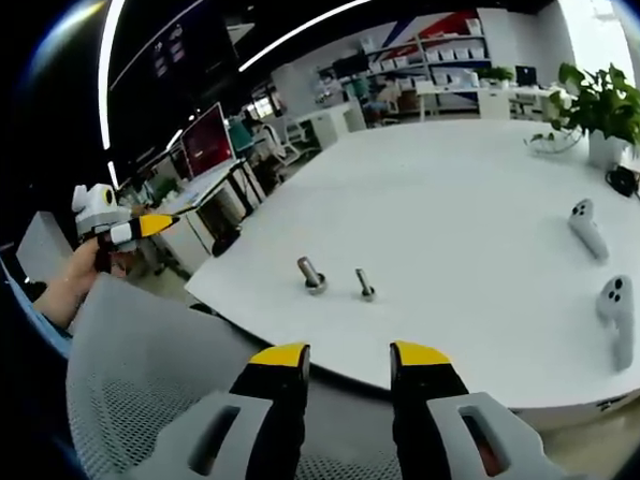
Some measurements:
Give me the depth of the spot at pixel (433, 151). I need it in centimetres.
About 64.5 cm
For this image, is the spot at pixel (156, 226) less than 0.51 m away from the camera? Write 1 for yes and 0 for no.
1
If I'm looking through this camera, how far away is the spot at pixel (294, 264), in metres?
About 0.462 m
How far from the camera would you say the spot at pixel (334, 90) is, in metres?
About 4.435 m
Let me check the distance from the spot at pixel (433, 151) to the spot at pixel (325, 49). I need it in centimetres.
About 558.9 cm
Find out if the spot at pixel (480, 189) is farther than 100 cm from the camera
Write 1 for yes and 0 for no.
0
